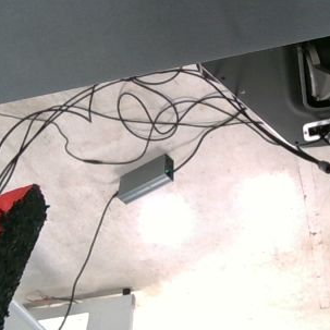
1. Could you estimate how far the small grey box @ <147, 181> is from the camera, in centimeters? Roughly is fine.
130cm
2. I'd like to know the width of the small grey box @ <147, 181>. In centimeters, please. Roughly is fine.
9cm
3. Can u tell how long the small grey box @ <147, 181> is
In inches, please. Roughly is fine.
8in
